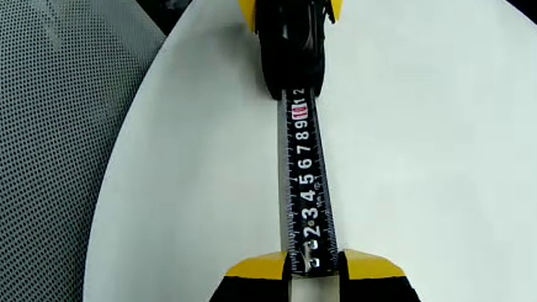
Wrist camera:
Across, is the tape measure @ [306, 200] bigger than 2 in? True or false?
False
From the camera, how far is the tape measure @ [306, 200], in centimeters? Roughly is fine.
Approximately 14 cm
